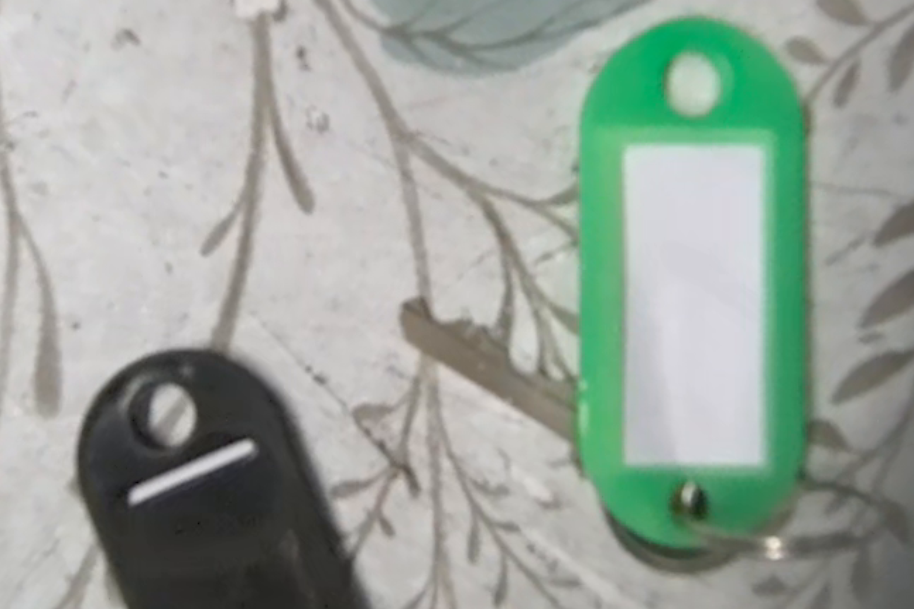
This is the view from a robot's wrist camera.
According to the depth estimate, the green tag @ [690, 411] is 9.4 cm from the camera.
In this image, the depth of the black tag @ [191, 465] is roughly 9.7 cm.
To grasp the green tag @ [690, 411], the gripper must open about 2.2 cm.
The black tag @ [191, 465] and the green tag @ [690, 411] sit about 5.0 cm from each other.
